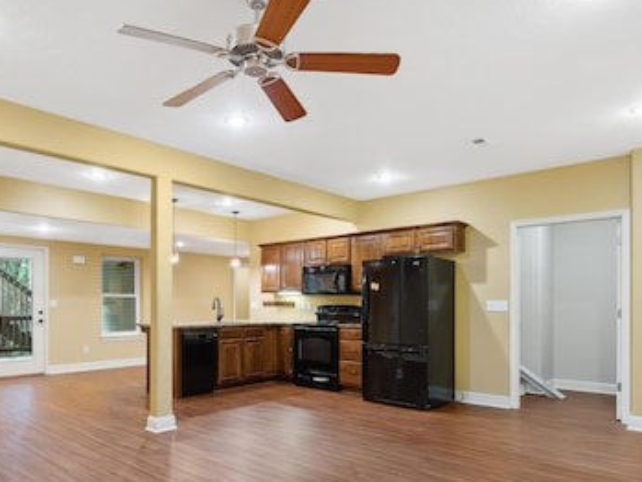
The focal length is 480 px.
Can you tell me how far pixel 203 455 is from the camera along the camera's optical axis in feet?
12.0

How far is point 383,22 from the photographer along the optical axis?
2877 millimetres

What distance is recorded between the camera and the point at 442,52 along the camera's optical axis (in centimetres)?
327

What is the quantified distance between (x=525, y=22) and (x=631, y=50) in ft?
2.84

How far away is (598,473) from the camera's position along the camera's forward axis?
3850 millimetres

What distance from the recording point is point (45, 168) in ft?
15.9

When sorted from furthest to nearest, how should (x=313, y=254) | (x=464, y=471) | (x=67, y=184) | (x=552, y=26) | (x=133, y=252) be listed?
(x=133, y=252) → (x=313, y=254) → (x=67, y=184) → (x=464, y=471) → (x=552, y=26)

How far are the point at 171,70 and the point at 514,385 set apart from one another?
206 inches

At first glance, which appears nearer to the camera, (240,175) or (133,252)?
(240,175)

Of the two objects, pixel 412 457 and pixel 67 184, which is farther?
pixel 67 184

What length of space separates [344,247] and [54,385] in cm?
483

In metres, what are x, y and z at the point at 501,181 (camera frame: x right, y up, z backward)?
(2.07, 0.67, -6.48)

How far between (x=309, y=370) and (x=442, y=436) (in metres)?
2.70

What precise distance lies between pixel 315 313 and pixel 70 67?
18.5 ft

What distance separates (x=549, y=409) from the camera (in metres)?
6.19

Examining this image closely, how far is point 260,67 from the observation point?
2552 millimetres

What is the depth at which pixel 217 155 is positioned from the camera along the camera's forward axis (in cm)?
498

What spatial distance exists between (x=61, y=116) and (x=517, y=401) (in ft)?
19.2

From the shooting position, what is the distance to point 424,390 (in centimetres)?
580

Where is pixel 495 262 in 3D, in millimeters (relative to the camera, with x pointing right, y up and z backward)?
(2027, -306, -6387)

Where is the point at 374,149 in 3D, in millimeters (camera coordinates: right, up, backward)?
(468, 880, -5153)

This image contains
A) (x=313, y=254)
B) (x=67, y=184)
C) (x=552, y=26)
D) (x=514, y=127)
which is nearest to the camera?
(x=552, y=26)

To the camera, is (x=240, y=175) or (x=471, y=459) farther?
(x=240, y=175)
